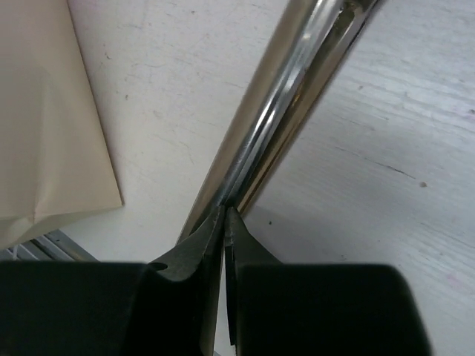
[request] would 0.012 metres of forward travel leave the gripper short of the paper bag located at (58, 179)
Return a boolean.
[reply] true
